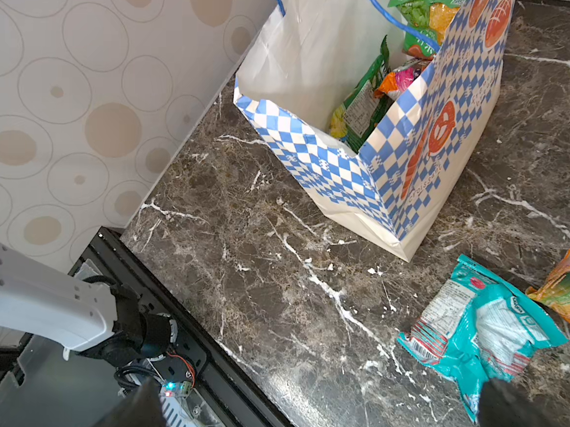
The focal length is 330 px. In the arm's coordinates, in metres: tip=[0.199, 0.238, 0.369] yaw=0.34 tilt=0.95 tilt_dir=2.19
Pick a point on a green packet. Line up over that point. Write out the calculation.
Green packet: at (357, 115)
Spot straight below the gripper: (429, 384)
Offset right in the picture: about -0.047 m
Offset up in the picture: about 0.313 m
Picture right, in the arm's axes = (cos(yaw), sin(yaw)) = (cos(0.34), sin(0.34)) = (0.943, 0.333)
Picture up, in the arm's axes = (-sin(yaw), cos(yaw)) = (-0.333, 0.943)
Move = offset right * picture right + offset up * picture up = -0.047 * (0.943, 0.333) + 0.313 * (-0.333, 0.943) = (-0.149, 0.280) m
New position = tip + move = (0.199, 0.238) + (-0.149, 0.280) = (0.050, 0.518) m
Distance to move = sqrt((-0.149)^2 + 0.280^2) = 0.317 m
Lined up before the move (within 0.02 m)? 0.317 >= 0.02, so no
